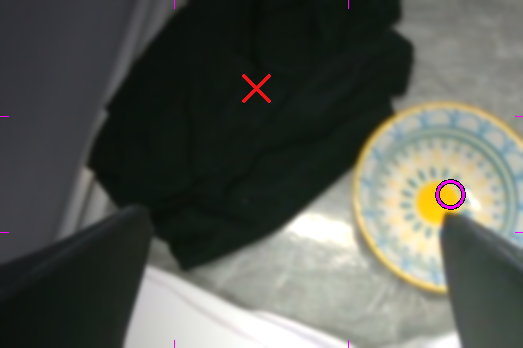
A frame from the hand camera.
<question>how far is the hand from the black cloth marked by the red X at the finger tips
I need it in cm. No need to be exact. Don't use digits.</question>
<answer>Twenty-five centimetres.</answer>
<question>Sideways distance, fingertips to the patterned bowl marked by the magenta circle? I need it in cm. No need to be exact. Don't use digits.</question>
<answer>Ten centimetres right.</answer>
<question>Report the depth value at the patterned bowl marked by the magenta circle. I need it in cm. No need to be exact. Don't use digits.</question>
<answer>Thirty-eight centimetres.</answer>
